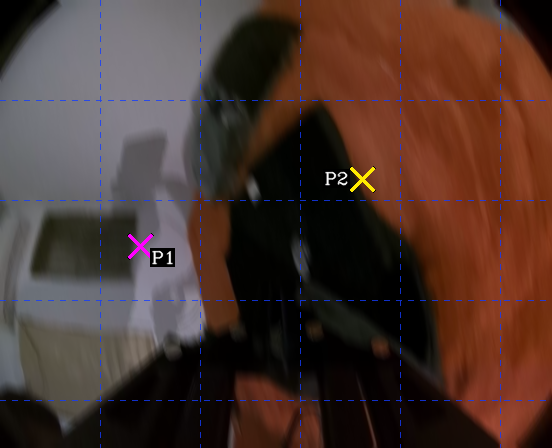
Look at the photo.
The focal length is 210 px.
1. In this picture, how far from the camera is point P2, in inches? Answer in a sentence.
Relative to the camera, point P2 sits at a depth of 9.2 inches.
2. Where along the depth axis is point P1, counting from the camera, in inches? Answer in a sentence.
The distance from the camera to point P1 is 53.1 inches.
